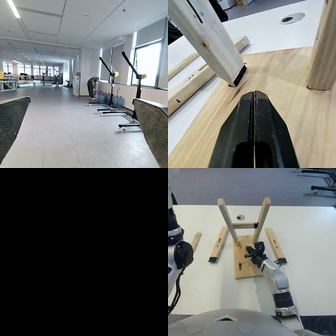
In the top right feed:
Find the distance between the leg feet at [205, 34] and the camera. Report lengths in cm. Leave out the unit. 12.8
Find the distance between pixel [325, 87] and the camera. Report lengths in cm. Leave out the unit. 11.3
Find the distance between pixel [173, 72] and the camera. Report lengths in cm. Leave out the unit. 31.6
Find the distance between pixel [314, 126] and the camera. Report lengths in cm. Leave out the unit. 9.5
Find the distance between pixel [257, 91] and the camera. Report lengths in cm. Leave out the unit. 9.0
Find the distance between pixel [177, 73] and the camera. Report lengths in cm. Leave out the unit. 32.6
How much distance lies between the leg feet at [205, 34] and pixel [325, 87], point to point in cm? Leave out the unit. 14.6
